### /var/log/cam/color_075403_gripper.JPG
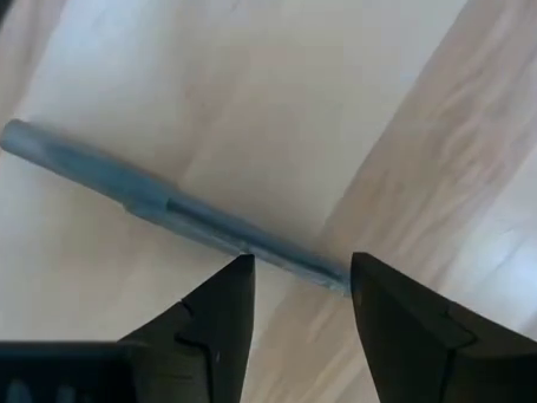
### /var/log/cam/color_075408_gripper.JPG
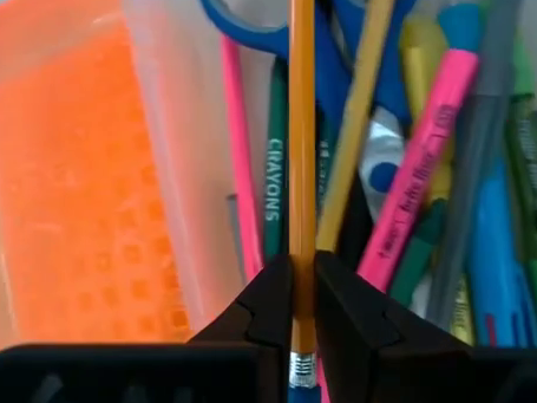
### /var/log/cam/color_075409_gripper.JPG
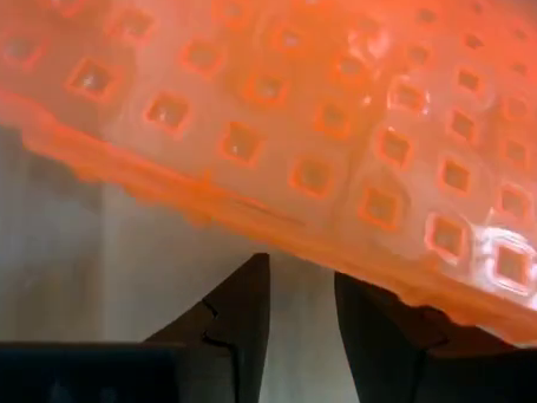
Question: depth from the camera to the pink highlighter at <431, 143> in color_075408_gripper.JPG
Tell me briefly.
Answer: Looks like 11.1 centimeters.

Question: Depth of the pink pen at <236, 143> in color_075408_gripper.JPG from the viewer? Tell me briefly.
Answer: The depth is 15.3 centimeters.

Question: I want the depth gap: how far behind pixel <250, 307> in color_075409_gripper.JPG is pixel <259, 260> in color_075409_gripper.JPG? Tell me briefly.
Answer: Around 2.5 centimeters, I think.

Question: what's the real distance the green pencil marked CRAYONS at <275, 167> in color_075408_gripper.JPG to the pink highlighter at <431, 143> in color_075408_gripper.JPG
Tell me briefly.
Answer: The distance is about 5.7 centimeters.

